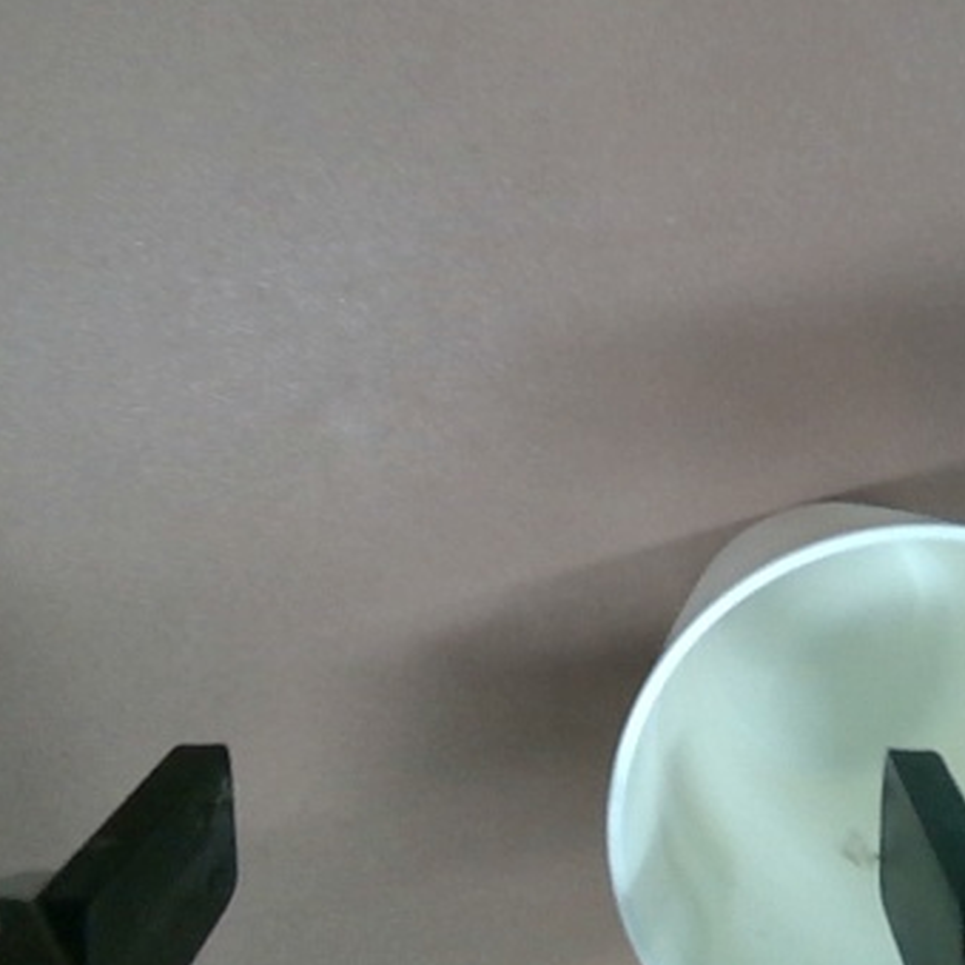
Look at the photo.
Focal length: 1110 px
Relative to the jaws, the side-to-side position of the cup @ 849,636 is 0.05m right.
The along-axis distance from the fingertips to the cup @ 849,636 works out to 0.05m.
